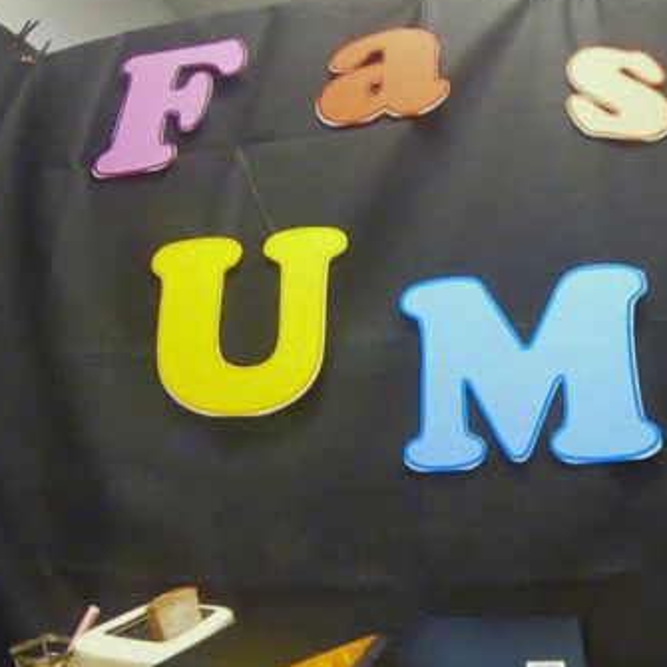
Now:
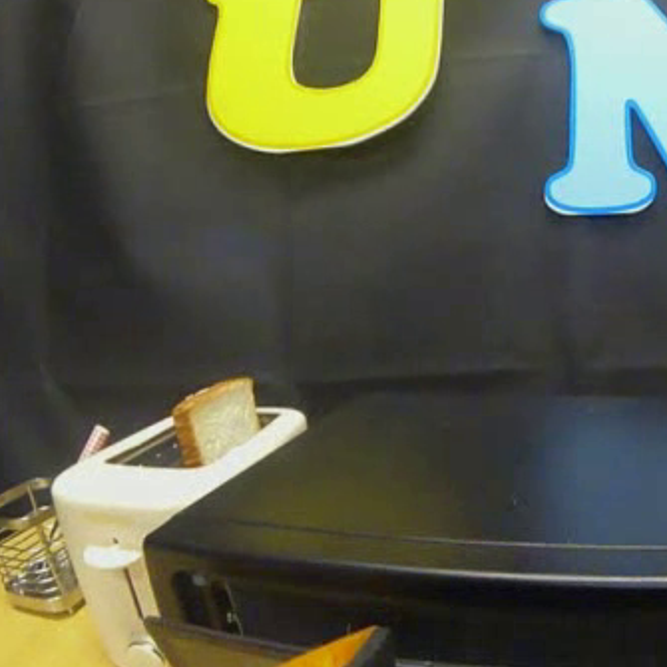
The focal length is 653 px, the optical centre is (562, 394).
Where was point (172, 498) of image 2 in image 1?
[148, 657]
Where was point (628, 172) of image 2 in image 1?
[464, 437]
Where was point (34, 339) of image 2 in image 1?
[35, 532]
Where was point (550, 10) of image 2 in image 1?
[408, 298]
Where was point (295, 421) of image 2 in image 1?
[226, 615]
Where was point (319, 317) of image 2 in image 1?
[246, 541]
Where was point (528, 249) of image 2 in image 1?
[395, 495]
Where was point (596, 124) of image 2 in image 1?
[440, 398]
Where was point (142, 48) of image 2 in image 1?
[108, 308]
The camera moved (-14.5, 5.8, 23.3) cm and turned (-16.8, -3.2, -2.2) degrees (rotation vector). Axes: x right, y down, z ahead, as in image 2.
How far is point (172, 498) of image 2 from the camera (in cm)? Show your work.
Match in image 1: (148, 657)
Lens distortion: too large to triangulate
Depth: about 28.6 cm
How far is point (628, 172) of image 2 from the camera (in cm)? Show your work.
Match in image 1: (464, 437)
Lens distortion: too large to triangulate
Depth: about 60.3 cm
